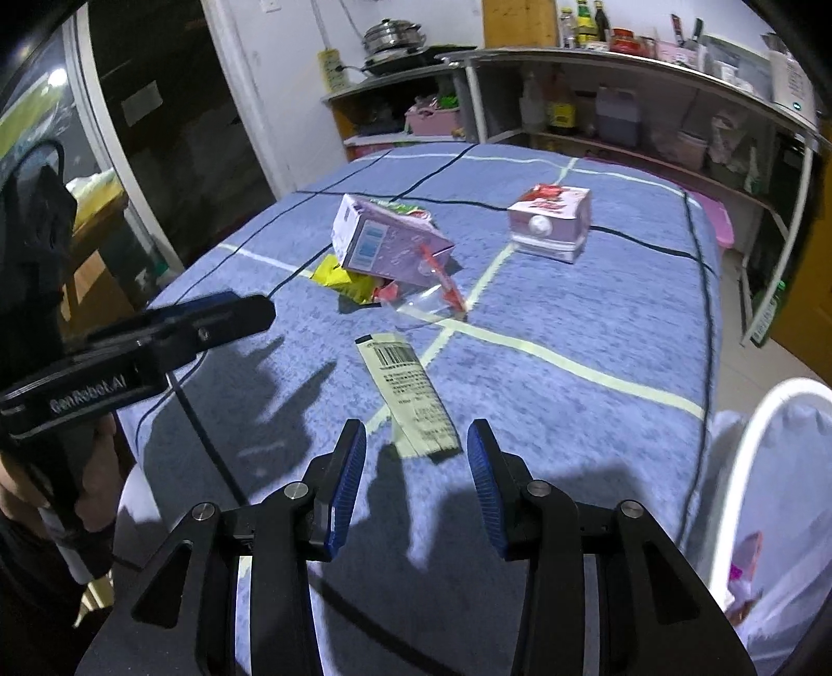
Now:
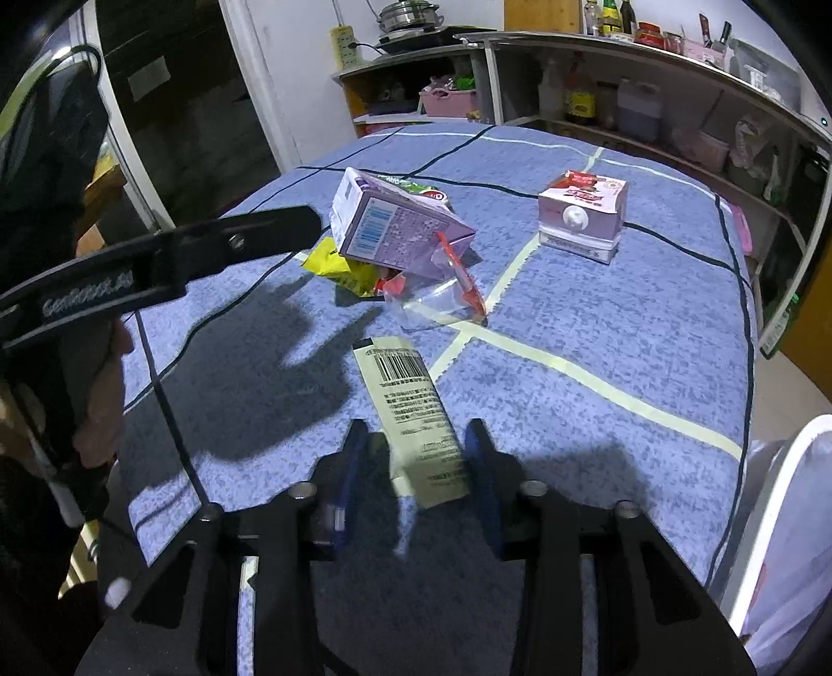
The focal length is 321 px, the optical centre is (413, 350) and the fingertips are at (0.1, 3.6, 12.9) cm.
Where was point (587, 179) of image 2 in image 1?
[553, 190]
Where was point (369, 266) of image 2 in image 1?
[367, 277]
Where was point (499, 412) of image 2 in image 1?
[479, 385]
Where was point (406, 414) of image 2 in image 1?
[402, 389]
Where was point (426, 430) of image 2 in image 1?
[418, 400]
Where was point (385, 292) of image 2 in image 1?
[381, 299]
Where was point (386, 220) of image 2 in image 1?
[379, 237]
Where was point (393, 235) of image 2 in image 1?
[386, 250]
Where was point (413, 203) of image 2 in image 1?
[401, 223]
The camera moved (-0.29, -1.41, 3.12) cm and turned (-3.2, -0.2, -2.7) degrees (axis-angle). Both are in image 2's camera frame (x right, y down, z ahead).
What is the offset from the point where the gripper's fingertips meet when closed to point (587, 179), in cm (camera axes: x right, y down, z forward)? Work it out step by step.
Same point in image 1: (553, 190)
Lens distortion: too large to triangulate
Depth ~ 18.3 cm
Right of the camera ~ 12.6 cm
Down from the camera ~ -12.4 cm
From the fingertips = (right, down, depth) - fingertips = (12.6, -12.4, 18.3) - (0.1, 3.6, 12.9) = (12.5, -16.0, 5.4) cm
Is that point where the fingertips would close? no
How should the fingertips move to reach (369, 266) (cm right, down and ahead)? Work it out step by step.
Same point in image 1: (367, 277)
Lens distortion: small
Without the rotation = (367, 277) rotated by (3.2, 0.2, 2.7) degrees = (371, 256)
Parallax in y = 256 - 266 = -10 px
Pixels from centre = 256 - 350 = -94 px
Depth = (focal length * move down - pixels from centre * move ahead) / parallax = (321 * (-1.41) - (-94) * 3.12) / (-10) = (-452.61 - (-293.28)) / (-10) = -159.33 / (-10) = 15.9 cm
Right of the camera ~ -2.3 cm
Down from the camera ~ -4.3 cm
From the fingertips = (right, down, depth) - fingertips = (-2.3, -4.3, 15.9) - (0.1, 3.6, 12.9) = (-2.4, -7.9, 3.0) cm
Is that point where the fingertips would close? no
